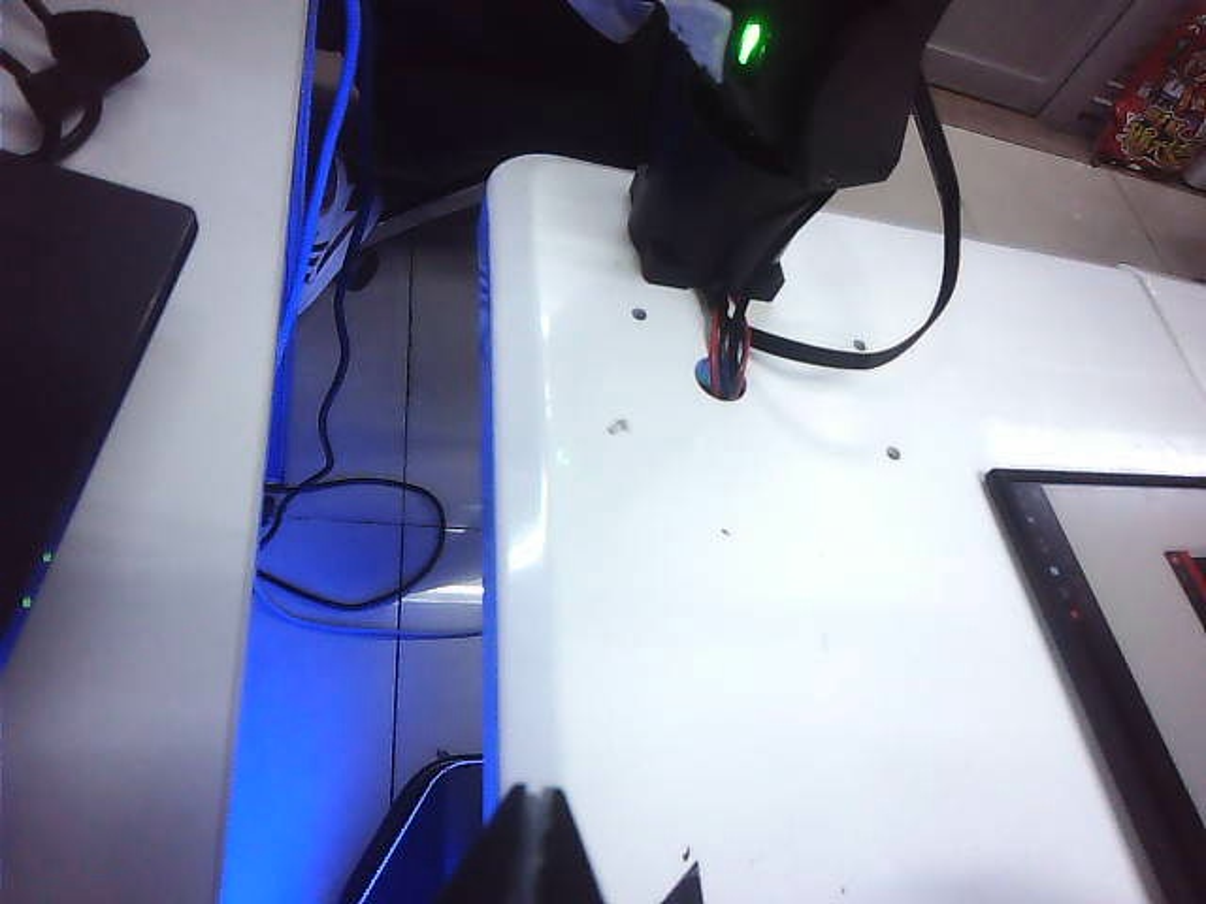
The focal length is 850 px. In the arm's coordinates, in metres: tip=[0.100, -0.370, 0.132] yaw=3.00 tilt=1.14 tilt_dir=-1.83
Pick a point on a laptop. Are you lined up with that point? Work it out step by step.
Laptop: at (78, 358)
Spot straight below the gripper: below the image
Offset right in the image: about -0.086 m
Offset up in the image: about 0.084 m
Image right, in the arm's axes = (cos(yaw), sin(yaw)) = (cos(3.00), sin(3.00)) = (-0.990, 0.141)
Image up, in the arm's axes = (-sin(yaw), cos(yaw)) = (-0.141, -0.990)
Move = offset right * image right + offset up * image up = -0.086 * (-0.990, 0.141) + 0.084 * (-0.141, -0.990) = (0.073, -0.095) m
Target = tip + move = (0.100, -0.370) + (0.073, -0.095) = (0.173, -0.465) m
Distance to move = sqrt(0.073^2 + (-0.095)^2) = 0.120 m
Lined up (within 0.02 m)? 0.120 >= 0.02, so no
